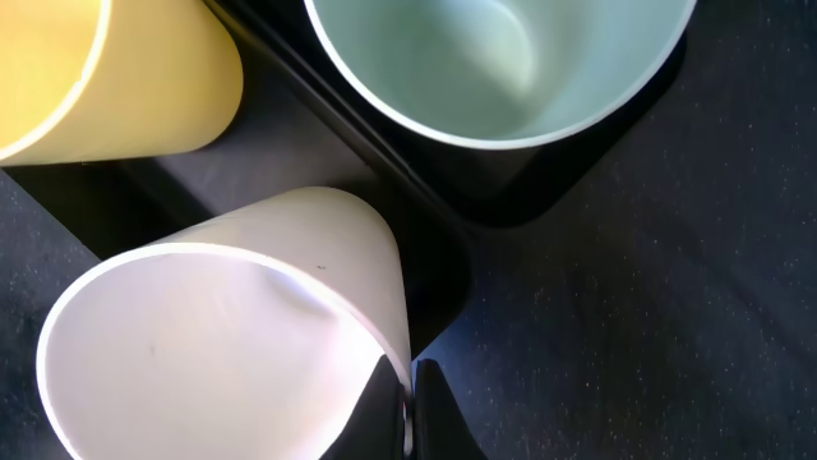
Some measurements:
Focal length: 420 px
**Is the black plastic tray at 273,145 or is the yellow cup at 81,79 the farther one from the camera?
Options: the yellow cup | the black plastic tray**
the black plastic tray

